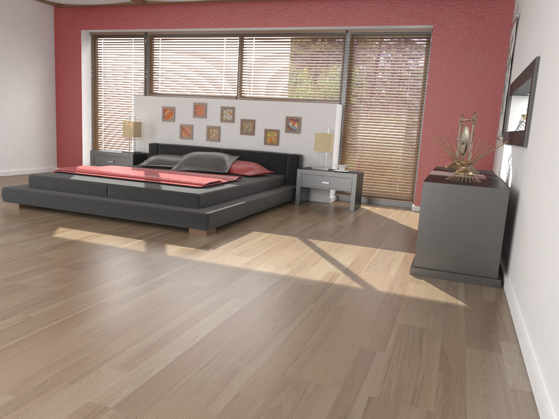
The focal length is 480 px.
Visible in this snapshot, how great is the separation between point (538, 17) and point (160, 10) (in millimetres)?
4986

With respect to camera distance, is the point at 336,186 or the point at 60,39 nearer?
the point at 336,186

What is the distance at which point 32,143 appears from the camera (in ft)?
23.1

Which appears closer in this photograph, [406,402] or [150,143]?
[406,402]

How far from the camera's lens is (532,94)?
277 centimetres

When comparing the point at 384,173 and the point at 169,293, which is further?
the point at 384,173

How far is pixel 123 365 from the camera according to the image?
178 cm

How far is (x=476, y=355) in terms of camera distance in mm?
2023

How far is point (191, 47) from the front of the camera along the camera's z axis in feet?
21.8

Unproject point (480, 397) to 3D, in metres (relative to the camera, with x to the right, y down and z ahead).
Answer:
(0.70, 0.66, 1.70)

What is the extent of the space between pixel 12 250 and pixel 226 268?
55.9 inches

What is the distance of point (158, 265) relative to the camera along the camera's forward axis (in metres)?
3.01

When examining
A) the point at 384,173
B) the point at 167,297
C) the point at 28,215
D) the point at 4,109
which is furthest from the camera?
the point at 4,109

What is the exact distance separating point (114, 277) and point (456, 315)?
1859mm

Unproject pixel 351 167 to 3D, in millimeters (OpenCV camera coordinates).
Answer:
(914, -539, 6163)

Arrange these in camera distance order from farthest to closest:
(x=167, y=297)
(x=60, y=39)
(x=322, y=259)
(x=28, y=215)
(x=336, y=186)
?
(x=60, y=39)
(x=336, y=186)
(x=28, y=215)
(x=322, y=259)
(x=167, y=297)

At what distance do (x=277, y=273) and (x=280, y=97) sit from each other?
3791 millimetres

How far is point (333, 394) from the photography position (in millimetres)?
1663

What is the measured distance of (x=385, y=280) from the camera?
2987 millimetres

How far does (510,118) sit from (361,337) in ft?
9.63

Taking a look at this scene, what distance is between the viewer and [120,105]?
23.8ft

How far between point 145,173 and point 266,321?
2.99 meters

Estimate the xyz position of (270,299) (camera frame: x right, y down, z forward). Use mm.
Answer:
(-47, 472, 2542)
